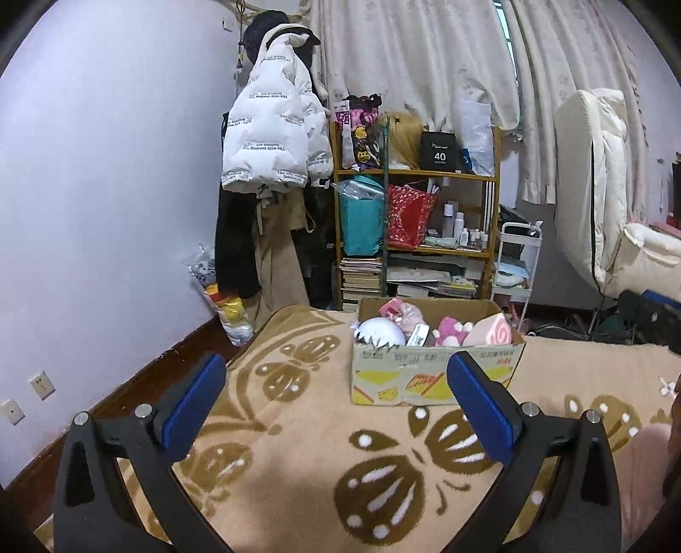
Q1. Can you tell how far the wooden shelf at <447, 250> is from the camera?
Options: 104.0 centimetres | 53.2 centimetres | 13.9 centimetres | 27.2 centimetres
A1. 104.0 centimetres

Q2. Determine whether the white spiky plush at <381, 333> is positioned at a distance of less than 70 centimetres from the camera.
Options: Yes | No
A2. Yes

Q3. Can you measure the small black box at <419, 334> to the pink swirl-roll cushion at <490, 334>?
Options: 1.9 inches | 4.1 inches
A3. 4.1 inches

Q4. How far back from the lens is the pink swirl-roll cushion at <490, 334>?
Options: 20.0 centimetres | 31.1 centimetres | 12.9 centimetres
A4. 31.1 centimetres

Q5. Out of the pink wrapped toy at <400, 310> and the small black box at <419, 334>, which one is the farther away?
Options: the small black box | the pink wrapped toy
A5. the pink wrapped toy

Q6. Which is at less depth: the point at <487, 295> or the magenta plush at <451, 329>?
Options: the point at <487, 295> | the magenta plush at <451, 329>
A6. the magenta plush at <451, 329>

